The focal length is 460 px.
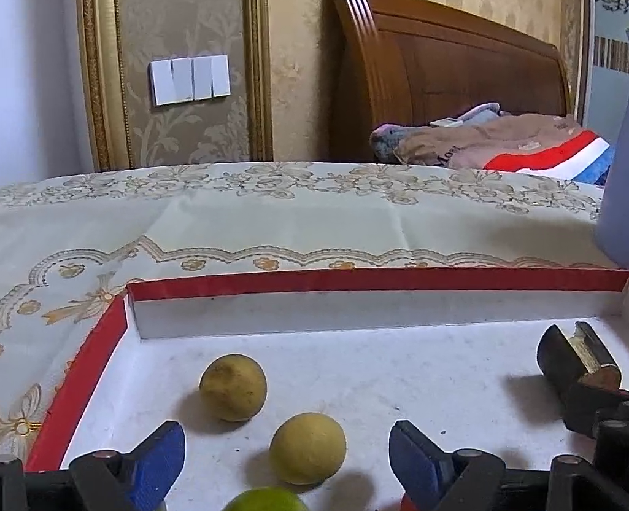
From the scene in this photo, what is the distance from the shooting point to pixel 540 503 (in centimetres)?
8.3

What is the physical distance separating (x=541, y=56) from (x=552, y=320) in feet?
7.193

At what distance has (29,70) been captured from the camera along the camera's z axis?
2.284 ft

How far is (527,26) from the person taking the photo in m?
1.906

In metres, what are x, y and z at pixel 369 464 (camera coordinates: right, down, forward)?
(0.023, 0.082, 0.168)

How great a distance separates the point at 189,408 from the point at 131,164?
73.8 cm

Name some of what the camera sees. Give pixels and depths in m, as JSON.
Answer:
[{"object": "tan round fruit", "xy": [307, 448], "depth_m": 0.153}, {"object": "shallow red-rimmed white tray", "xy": [372, 280], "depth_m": 0.240}]

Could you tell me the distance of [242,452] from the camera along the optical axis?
17.2 cm

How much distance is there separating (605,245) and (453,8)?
1327mm

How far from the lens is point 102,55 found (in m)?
0.703

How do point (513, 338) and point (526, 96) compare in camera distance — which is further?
point (526, 96)

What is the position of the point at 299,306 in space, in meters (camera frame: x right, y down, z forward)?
(-0.008, 0.027, 0.238)

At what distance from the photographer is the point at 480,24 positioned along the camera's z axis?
1.498 meters

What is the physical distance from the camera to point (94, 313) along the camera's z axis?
25.5 cm

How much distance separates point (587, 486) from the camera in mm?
75

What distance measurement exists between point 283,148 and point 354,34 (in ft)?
1.139

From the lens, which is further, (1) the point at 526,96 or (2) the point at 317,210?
(1) the point at 526,96

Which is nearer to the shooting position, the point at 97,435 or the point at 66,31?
the point at 97,435
